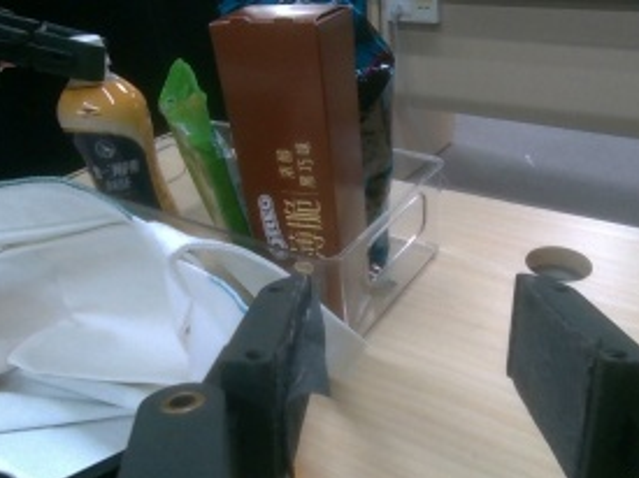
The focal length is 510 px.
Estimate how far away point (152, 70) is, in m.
1.40
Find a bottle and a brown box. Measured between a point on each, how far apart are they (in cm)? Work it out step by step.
Bottle: at (101, 110), depth ≈ 33.5 cm
Brown box: at (282, 45), depth ≈ 22.5 cm
Difference in the image plane ≈ 13.9 cm
Depth difference = 33.5 − 22.5 = 11.0 cm
Total distance = √(difference in the image plane² + depth difference²) = √(13.9² + 11.0²) = 17.7 cm
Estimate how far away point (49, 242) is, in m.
0.27
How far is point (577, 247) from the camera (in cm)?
41.0
